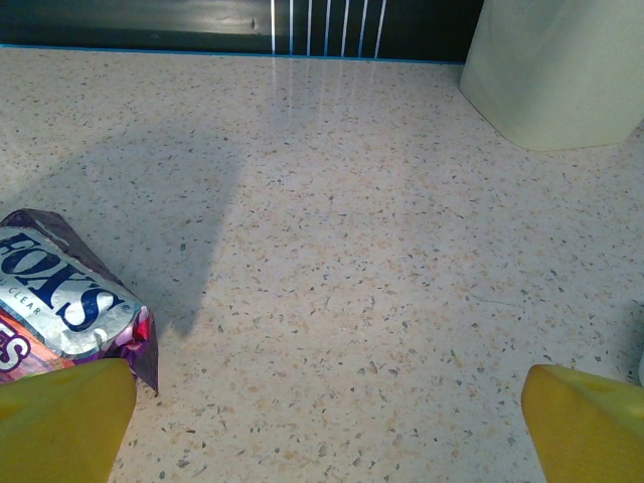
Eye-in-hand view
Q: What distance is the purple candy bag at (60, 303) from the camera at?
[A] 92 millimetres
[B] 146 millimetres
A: B
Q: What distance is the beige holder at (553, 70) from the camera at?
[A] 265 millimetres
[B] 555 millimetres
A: A
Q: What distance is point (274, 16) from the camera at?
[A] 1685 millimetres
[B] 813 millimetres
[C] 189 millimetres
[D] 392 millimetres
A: D
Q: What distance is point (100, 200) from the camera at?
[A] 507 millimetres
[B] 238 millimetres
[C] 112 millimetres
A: B
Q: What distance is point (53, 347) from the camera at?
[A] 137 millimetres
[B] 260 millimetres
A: A
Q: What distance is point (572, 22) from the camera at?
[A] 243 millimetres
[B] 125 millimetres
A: A
